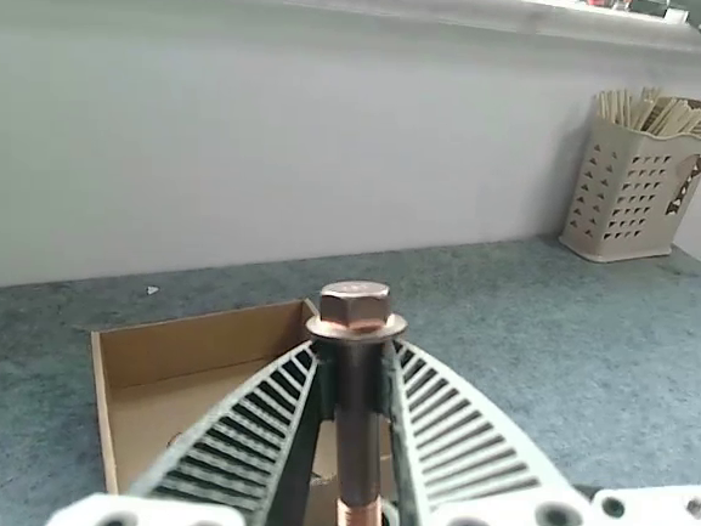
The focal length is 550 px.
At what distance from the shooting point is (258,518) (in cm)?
7.6

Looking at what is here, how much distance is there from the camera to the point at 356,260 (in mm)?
608

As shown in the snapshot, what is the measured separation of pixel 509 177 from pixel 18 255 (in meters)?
0.525

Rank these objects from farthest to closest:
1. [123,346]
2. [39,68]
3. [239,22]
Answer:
1. [239,22]
2. [39,68]
3. [123,346]

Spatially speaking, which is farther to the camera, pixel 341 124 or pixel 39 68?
pixel 341 124

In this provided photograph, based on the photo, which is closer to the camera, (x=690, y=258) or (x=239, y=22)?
(x=239, y=22)

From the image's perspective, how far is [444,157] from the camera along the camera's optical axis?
2.008 feet

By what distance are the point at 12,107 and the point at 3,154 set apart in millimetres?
38

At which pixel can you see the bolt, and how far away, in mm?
[356,396], 119 mm

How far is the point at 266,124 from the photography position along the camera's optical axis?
50.6 cm

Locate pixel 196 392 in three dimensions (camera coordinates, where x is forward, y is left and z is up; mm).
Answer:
(392, 110, -92)

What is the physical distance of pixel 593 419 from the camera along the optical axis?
42.7cm

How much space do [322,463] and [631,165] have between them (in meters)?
0.521

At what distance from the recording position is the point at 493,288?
596 millimetres

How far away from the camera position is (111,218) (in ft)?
1.592

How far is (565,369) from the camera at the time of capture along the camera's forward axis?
1.574ft

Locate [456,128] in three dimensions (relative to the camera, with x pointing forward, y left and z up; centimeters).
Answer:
(60.1, -11.6, 14.8)

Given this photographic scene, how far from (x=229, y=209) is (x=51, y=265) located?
6.30 inches
